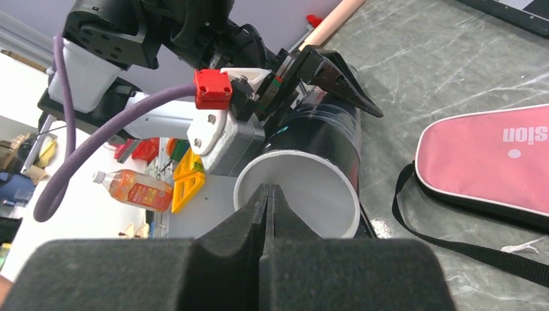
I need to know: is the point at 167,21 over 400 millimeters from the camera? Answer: No
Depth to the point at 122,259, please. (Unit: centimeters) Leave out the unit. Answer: 3.2
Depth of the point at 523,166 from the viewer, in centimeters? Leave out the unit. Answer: 28.1
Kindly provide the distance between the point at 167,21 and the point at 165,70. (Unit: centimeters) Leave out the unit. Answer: 43.2
